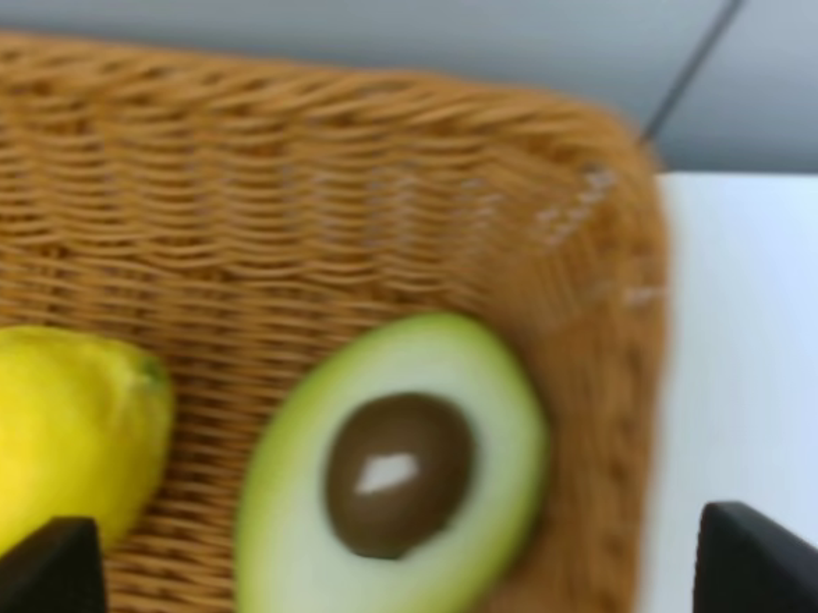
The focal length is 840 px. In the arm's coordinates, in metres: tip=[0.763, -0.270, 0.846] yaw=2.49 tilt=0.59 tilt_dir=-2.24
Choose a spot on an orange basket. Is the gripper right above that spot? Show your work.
Orange basket: pixel (346, 194)
Spot straight below the gripper: (384, 534)
Gap right in the image ≈ -0.009 m
Gap up in the image ≈ 0.090 m
Image right, in the arm's axes = (cos(yaw), sin(yaw)) = (cos(2.49), sin(2.49)) = (-0.795, 0.606)
Image up, in the arm's axes = (-sin(yaw), cos(yaw)) = (-0.606, -0.795)
Move = gap right · image right + gap up · image up = -0.009 · (-0.795, 0.606) + 0.090 · (-0.606, -0.795) = (-0.047, -0.077) m
Target = tip + move = (0.763, -0.270) + (-0.047, -0.077) = (0.716, -0.347) m
Distance to move = √((-0.047)² + (-0.077)²) = 0.090 m
Lined up (within 0.02 m)? 0.090 ≥ 0.02, so no
